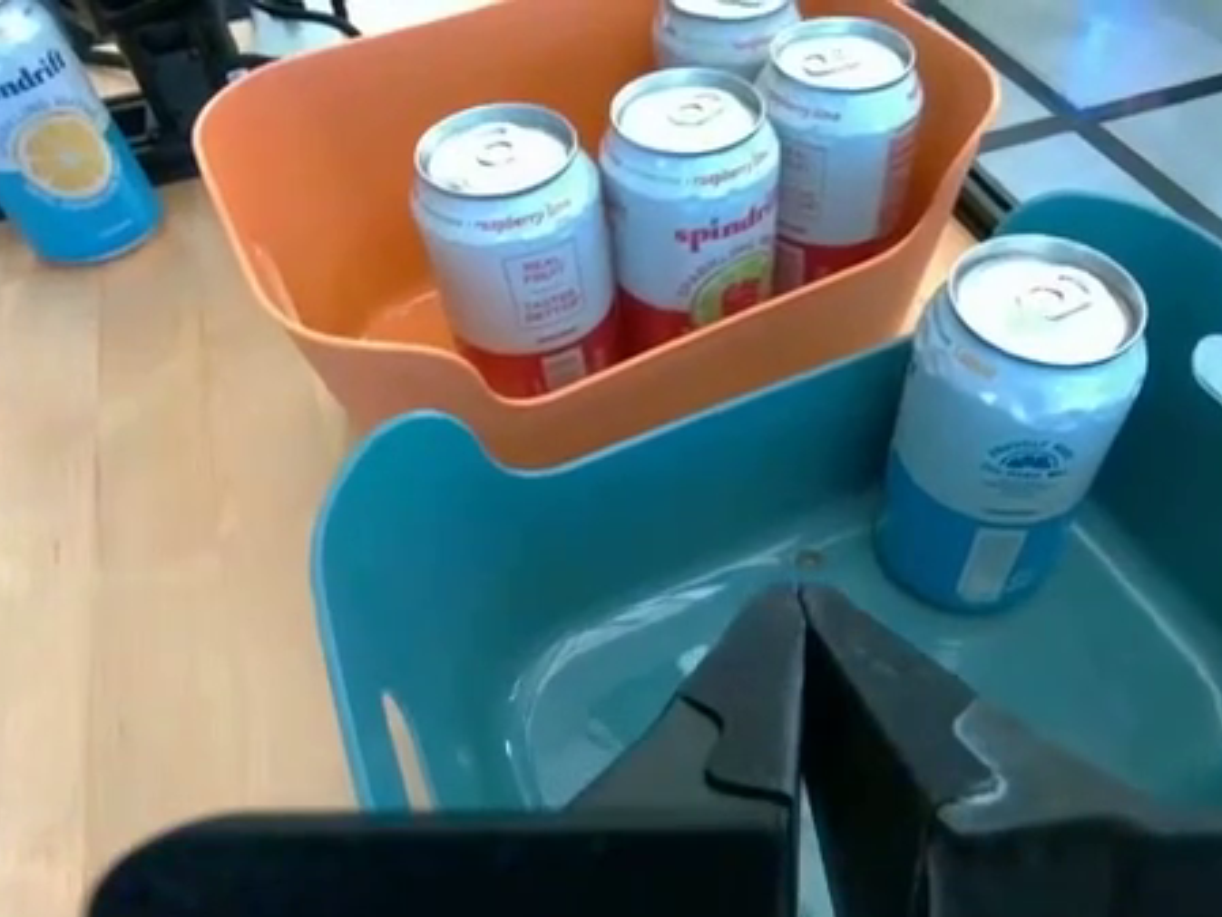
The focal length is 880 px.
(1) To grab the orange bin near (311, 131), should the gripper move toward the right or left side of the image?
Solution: Left.
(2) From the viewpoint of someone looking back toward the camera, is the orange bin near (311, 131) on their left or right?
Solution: Right.
